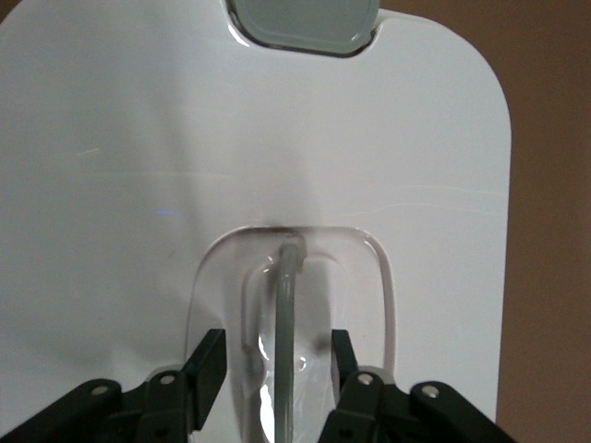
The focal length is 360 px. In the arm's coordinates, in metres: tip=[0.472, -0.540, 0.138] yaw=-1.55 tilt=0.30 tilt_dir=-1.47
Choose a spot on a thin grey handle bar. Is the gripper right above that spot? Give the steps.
Thin grey handle bar: pixel (286, 314)
Spot straight below the gripper: (275, 360)
Offset right in the image ≈ 0.003 m
Offset up in the image ≈ 0.024 m
Image right, in the arm's axes = (cos(yaw), sin(yaw)) = (cos(-1.55), sin(-1.55)) = (0.021, -1.000)
Image up, in the arm's axes = (-sin(yaw), cos(yaw)) = (1.000, 0.021)
Move = offset right * image right + offset up * image up = 0.003 * (0.021, -1.000) + 0.024 * (1.000, 0.021) = (0.024, -0.002) m
New position = tip + move = (0.472, -0.540) + (0.024, -0.002) = (0.496, -0.542) m
Distance to move = sqrt(0.024^2 + (-0.002)^2) = 0.024 m
Lined up (within 0.02 m)? 0.024 >= 0.02, so no
